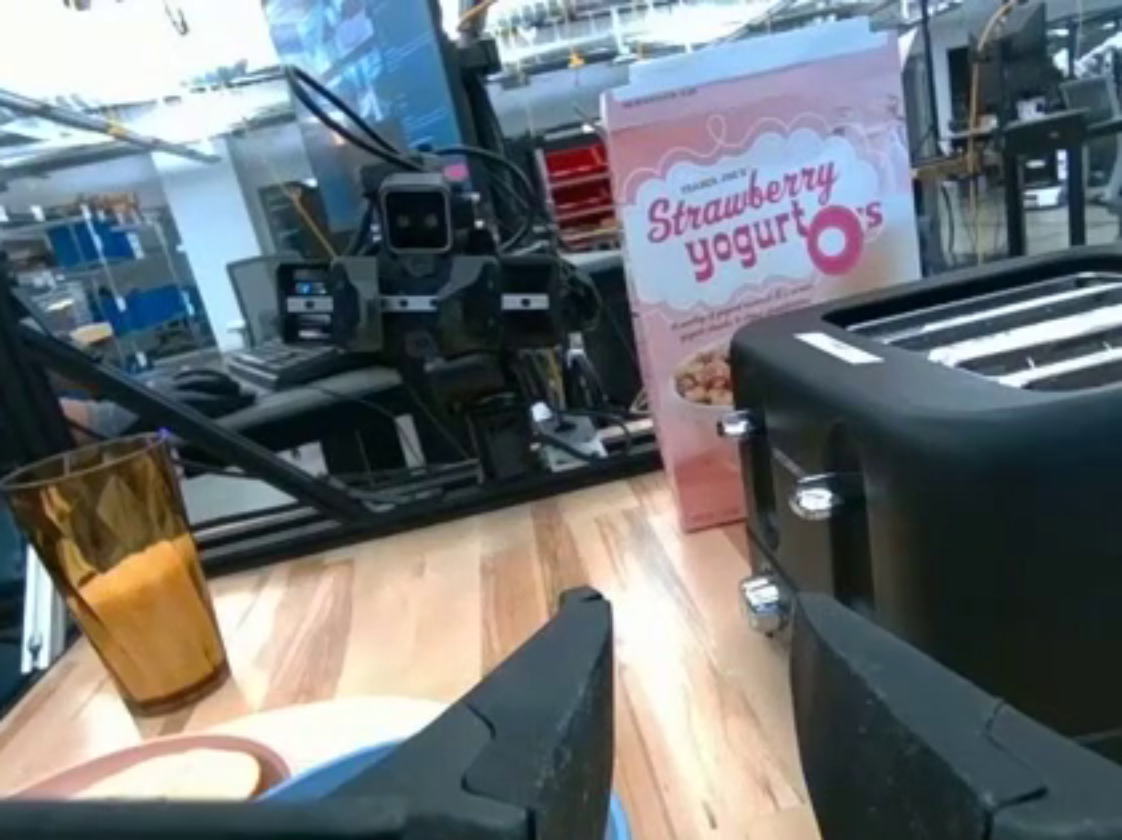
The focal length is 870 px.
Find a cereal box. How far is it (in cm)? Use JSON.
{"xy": [755, 132], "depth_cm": 58.5}
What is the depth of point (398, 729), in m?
0.458
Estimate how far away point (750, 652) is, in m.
0.471
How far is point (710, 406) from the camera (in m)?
0.623
